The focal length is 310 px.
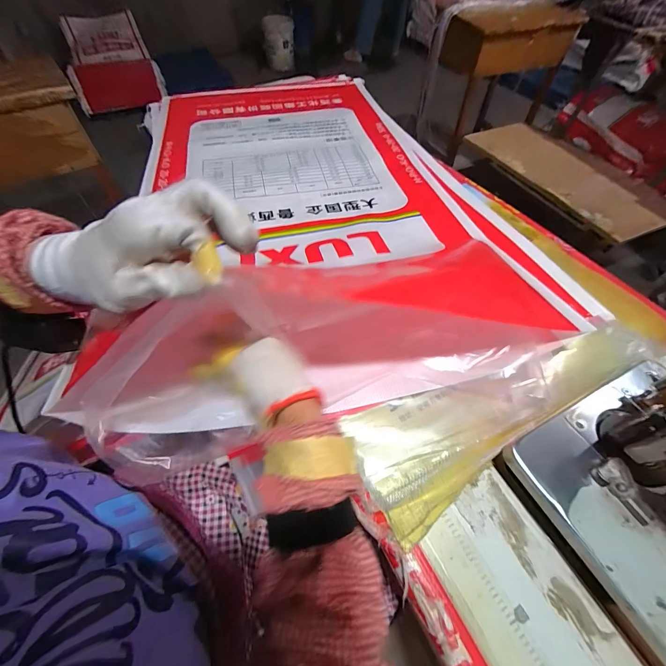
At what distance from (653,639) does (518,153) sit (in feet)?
6.30

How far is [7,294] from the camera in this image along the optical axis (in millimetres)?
220

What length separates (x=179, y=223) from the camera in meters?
0.19

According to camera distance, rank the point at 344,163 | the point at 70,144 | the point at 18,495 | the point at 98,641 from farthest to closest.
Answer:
1. the point at 70,144
2. the point at 344,163
3. the point at 18,495
4. the point at 98,641

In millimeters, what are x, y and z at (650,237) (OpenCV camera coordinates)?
(1793, -541, 1725)

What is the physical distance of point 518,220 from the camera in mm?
558

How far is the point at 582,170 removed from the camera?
4.668 ft

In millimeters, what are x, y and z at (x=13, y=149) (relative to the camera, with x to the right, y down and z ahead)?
(-847, -487, 811)

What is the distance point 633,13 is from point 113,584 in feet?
8.09

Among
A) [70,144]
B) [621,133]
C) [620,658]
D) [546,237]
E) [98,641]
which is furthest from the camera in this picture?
[621,133]

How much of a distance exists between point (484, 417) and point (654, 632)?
0.604 feet

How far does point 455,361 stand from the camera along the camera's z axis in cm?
36.4

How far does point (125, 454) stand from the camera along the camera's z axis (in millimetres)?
270

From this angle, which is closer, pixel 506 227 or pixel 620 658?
pixel 620 658

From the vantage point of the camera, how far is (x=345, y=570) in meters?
0.20

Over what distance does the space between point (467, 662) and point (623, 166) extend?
217.4 centimetres

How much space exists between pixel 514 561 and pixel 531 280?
1.071 feet

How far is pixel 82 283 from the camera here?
7.77 inches

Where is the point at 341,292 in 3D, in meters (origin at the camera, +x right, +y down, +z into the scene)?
(0.011, -0.049, 0.377)

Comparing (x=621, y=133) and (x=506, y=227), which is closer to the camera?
(x=506, y=227)

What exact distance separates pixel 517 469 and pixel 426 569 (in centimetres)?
12.7

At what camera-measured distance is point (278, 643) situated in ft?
0.59

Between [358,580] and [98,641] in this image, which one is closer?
[98,641]
